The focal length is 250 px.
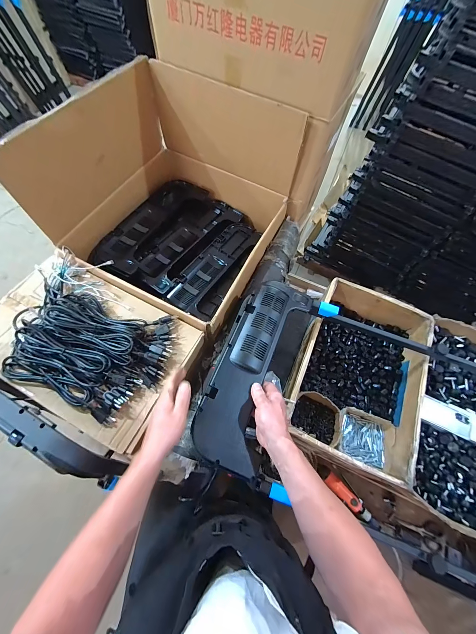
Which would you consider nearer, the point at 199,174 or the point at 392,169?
the point at 199,174

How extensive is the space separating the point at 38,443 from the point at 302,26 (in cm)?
99.1

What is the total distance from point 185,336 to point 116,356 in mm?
176

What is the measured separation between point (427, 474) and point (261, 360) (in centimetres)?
61.7

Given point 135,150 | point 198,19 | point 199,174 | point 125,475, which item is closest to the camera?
point 125,475

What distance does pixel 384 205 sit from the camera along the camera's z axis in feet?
4.622

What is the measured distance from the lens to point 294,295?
73.6cm

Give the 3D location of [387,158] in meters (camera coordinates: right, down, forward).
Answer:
(0.684, -0.728, 1.137)

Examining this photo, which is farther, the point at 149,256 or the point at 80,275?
the point at 149,256

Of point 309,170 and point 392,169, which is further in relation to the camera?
point 392,169

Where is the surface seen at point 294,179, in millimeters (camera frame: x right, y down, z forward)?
(190, -462, 833)

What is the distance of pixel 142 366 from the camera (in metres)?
0.628

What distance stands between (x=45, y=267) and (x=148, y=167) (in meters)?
0.520

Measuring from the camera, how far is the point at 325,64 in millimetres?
573

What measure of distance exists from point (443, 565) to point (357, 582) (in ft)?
0.944

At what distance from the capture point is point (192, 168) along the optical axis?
1.004m

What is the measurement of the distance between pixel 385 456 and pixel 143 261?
3.235 ft

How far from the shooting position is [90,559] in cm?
34.8

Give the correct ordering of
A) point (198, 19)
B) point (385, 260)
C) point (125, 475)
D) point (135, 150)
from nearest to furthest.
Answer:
point (125, 475) < point (198, 19) < point (135, 150) < point (385, 260)

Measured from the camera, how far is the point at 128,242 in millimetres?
851

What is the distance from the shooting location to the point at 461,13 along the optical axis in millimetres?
753

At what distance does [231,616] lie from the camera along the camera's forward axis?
0.848 feet

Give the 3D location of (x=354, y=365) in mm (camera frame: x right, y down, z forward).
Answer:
(407, 170, 867)
